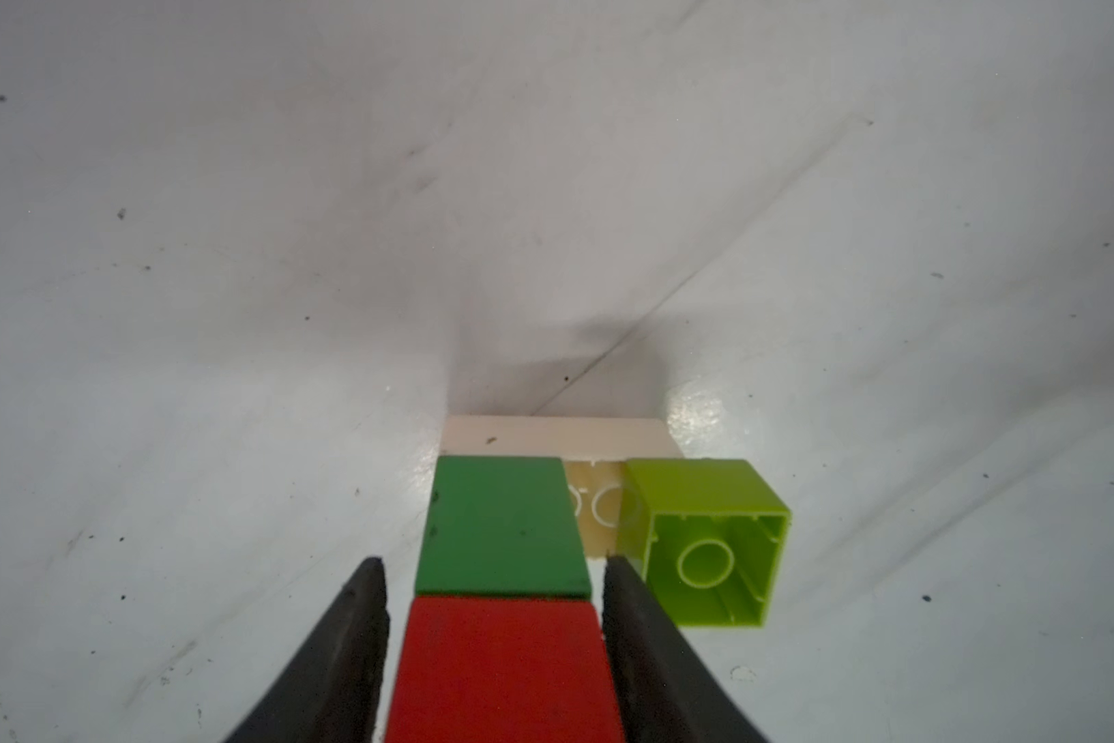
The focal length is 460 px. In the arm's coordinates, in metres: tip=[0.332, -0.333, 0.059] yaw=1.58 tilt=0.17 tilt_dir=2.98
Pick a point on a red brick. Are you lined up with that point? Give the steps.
Red brick: at (501, 670)
Going straight down, the gripper lands at: (493, 454)
Gap right in the image ≈ 0.000 m
Gap up in the image ≈ 0.013 m (measured parallel to the ground, though from here the point appears below the landing spot)
Image right, in the arm's axes = (cos(yaw), sin(yaw)) = (cos(1.58), sin(1.58)) = (-0.009, 1.000)
Image up, in the arm's axes = (-sin(yaw), cos(yaw)) = (-1.000, -0.009)
Move = gap right * image right + gap up * image up = 0.000 * (-0.009, 1.000) + 0.013 * (-1.000, -0.009) = (-0.013, 0.000) m
Target = tip + move = (0.332, -0.333) + (-0.013, 0.000) = (0.319, -0.333) m
Distance to move = sqrt((-0.013)^2 + 0.000^2) = 0.013 m
Lined up (within 0.02 m)? 0.013 < 0.02, so yes
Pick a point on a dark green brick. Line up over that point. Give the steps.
Dark green brick: at (501, 529)
Going straight down, the gripper lands at: (493, 454)
Gap right in the image ≈ 0.001 m
Gap up in the image ≈ 0.013 m (measured parallel to the ground, though from here the point appears below the landing spot)
Image right, in the arm's axes = (cos(yaw), sin(yaw)) = (cos(1.58), sin(1.58)) = (-0.009, 1.000)
Image up, in the arm's axes = (-sin(yaw), cos(yaw)) = (-1.000, -0.009)
Move = gap right * image right + gap up * image up = 0.001 * (-0.009, 1.000) + 0.013 * (-1.000, -0.009) = (-0.013, 0.001) m
Target = tip + move = (0.332, -0.333) + (-0.013, 0.001) = (0.319, -0.332) m
Distance to move = sqrt((-0.013)^2 + 0.001^2) = 0.013 m
Lined up before the move (within 0.02 m)? 0.013 < 0.02, so yes
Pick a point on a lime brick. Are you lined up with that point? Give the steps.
Lime brick: at (705, 535)
Going straight down, the gripper lands at: (493, 454)
Gap right in the image ≈ 0.045 m
Gap up in the image ≈ 0.006 m (measured parallel to the ground, though from here the point appears below the landing spot)
Image right, in the arm's axes = (cos(yaw), sin(yaw)) = (cos(1.58), sin(1.58)) = (-0.009, 1.000)
Image up, in the arm's axes = (-sin(yaw), cos(yaw)) = (-1.000, -0.009)
Move = gap right * image right + gap up * image up = 0.045 * (-0.009, 1.000) + 0.006 * (-1.000, -0.009) = (-0.006, 0.045) m
Target = tip + move = (0.332, -0.333) + (-0.006, 0.045) = (0.326, -0.288) m
Distance to move = sqrt((-0.006)^2 + 0.045^2) = 0.045 m
Lined up (within 0.02 m)? 0.045 >= 0.02, so no
